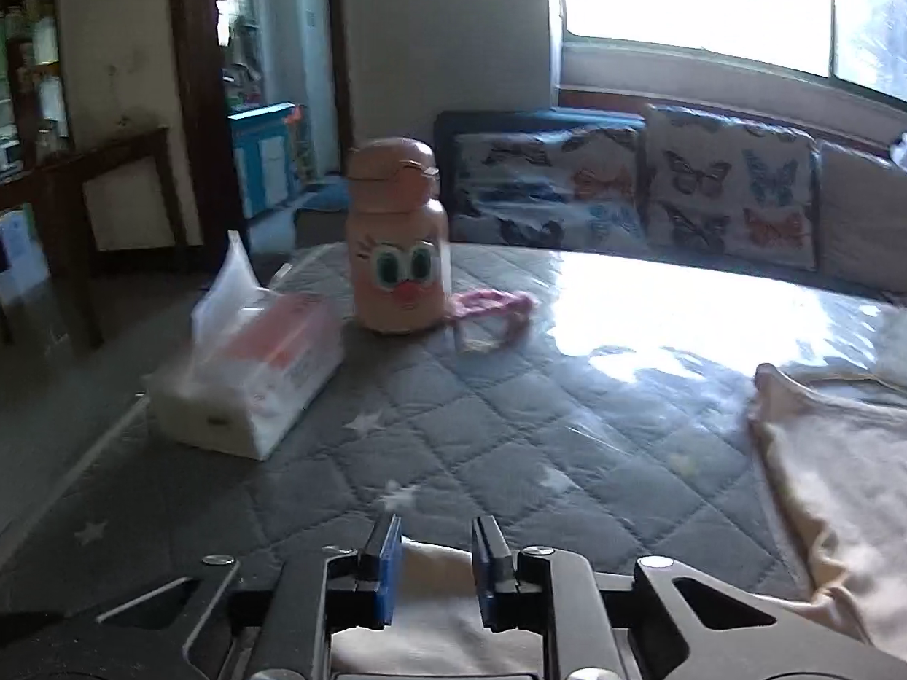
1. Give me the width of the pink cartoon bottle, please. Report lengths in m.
It measures about 0.079 metres.
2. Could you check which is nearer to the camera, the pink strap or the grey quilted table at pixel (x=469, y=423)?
I'd say the grey quilted table.
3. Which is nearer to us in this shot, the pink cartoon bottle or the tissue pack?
The tissue pack is closer.
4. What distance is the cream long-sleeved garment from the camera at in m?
The cream long-sleeved garment sits about 0.261 metres away.
